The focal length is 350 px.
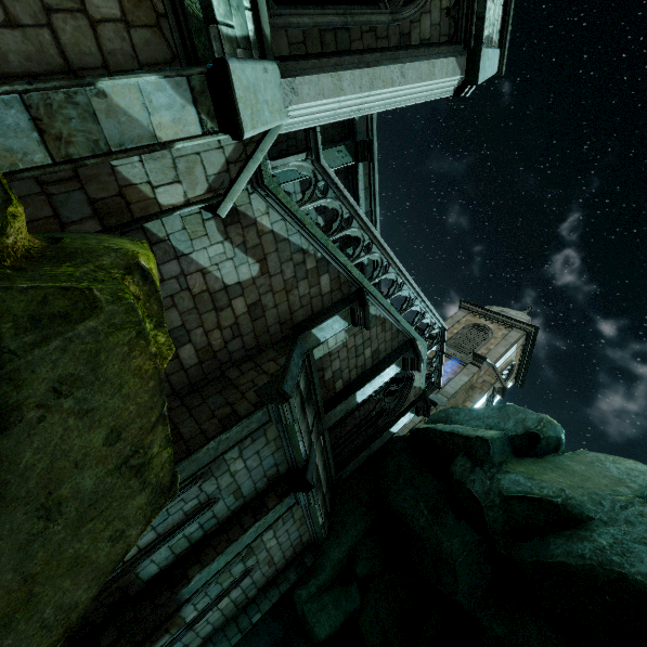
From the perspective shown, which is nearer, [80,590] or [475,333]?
[80,590]

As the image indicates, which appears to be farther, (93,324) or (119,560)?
(119,560)

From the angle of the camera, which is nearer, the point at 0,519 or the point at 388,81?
the point at 0,519

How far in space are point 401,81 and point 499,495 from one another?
31.2 ft

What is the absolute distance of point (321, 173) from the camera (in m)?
7.23

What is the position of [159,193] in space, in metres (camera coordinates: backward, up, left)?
(-4.89, 1.85, 2.32)

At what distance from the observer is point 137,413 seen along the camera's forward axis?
2.56m

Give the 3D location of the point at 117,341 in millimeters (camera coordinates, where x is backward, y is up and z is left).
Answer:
(-2433, -125, 1436)

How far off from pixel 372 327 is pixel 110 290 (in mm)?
8873

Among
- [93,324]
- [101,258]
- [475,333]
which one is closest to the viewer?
[93,324]

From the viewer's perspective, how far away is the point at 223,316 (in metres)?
7.17

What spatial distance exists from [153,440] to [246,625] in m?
10.4

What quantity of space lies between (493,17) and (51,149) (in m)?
12.8

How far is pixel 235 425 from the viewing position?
6369mm

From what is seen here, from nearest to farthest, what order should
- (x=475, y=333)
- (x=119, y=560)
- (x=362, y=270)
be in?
(x=119, y=560)
(x=362, y=270)
(x=475, y=333)

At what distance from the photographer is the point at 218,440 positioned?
623cm

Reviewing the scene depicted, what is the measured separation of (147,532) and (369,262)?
1025 cm

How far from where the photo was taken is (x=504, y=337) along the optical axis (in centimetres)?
2367

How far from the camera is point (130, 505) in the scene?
2.56 metres

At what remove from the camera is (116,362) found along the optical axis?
2417 millimetres

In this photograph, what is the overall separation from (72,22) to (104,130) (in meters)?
0.96

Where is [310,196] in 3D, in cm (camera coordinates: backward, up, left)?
(-732, 271, 28)

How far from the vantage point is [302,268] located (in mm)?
8052
